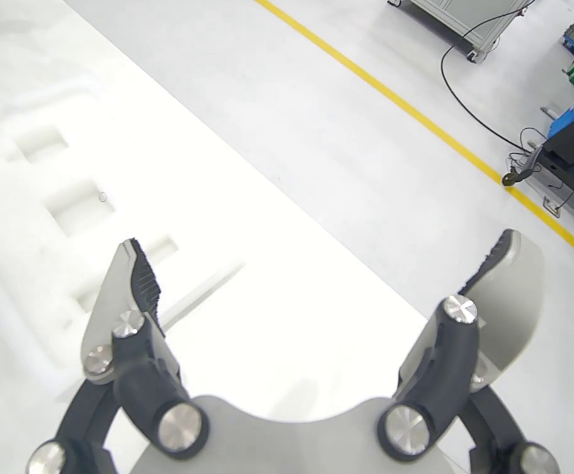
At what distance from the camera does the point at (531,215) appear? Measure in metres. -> 1.561 metres.
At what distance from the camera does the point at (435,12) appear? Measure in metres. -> 2.246 metres.
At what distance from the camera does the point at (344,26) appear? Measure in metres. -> 1.969 metres.
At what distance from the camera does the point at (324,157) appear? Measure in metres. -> 1.329 metres.
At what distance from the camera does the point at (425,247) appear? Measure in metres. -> 1.245 metres.
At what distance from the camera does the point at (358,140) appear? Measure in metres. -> 1.444 metres.
